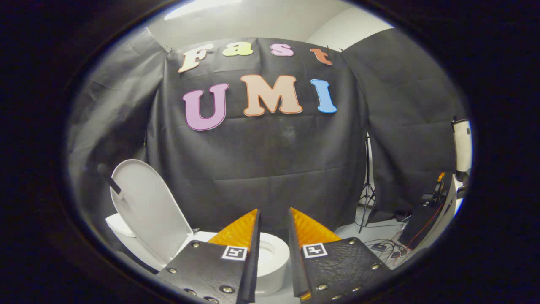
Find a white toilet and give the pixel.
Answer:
(272,257)

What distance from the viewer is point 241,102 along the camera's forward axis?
741mm

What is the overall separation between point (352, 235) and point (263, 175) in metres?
0.832

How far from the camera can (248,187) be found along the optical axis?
0.757 meters

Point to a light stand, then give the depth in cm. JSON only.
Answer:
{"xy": [368, 185], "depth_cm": 92.2}

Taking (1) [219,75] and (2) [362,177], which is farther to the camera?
(2) [362,177]

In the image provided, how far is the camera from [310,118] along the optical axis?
82.0 centimetres

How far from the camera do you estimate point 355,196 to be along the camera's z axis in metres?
0.922

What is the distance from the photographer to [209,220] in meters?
0.726

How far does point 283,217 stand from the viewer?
778mm

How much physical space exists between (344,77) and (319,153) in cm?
85.4

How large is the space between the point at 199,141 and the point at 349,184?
102.9 centimetres

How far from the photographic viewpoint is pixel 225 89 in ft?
2.373

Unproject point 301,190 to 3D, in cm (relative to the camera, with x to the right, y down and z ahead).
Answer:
(16.7, 22.4, 79.4)

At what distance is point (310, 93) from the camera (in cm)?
82.4

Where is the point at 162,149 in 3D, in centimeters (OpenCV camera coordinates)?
(-70.2, -5.9, 66.6)

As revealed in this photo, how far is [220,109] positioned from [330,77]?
892 mm

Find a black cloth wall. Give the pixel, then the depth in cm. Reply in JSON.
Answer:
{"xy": [270, 169], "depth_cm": 77.5}

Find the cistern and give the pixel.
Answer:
(120, 225)

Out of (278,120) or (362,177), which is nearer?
(278,120)
